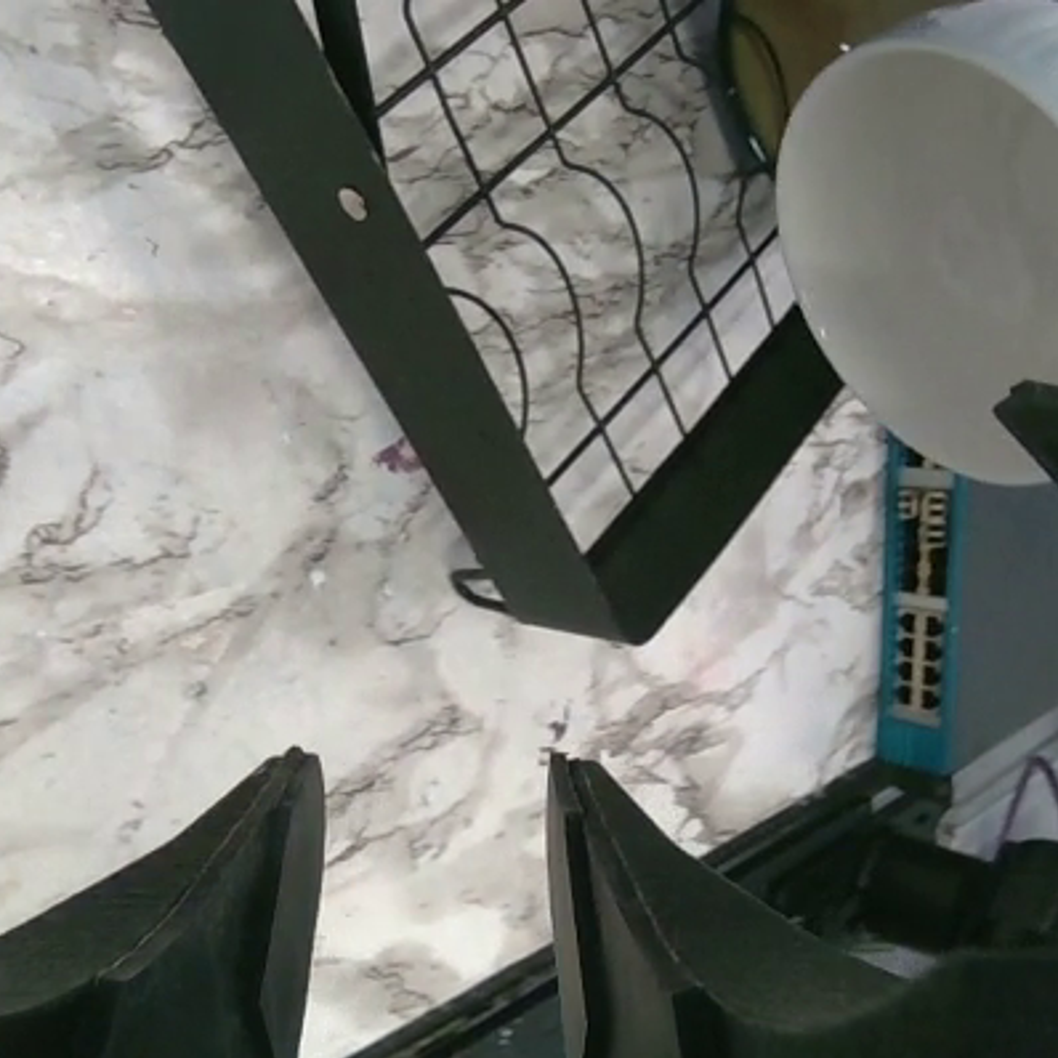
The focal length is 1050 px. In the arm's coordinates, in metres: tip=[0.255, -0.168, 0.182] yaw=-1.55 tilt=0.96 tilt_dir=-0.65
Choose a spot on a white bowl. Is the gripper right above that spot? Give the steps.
White bowl: at (1008, 179)
Where the gripper would land: (25, 638)
Gap right in the picture ≈ 0.162 m
Gap up in the picture ≈ 0.109 m
Picture right, in the arm's axes = (cos(yaw), sin(yaw)) = (cos(-1.55), sin(-1.55)) = (0.021, -1.000)
Picture up, in the arm's axes = (-sin(yaw), cos(yaw)) = (1.000, 0.021)
Move = gap right * picture right + gap up * picture up = 0.162 * (0.021, -1.000) + 0.109 * (1.000, 0.021) = (0.112, -0.160) m
Goal = tip + move = (0.255, -0.168) + (0.112, -0.160) = (0.367, -0.328) m
Length of the move = sqrt(0.112^2 + (-0.160)^2) = 0.195 m
Lined up (within 0.02 m)? 0.195 >= 0.02, so no
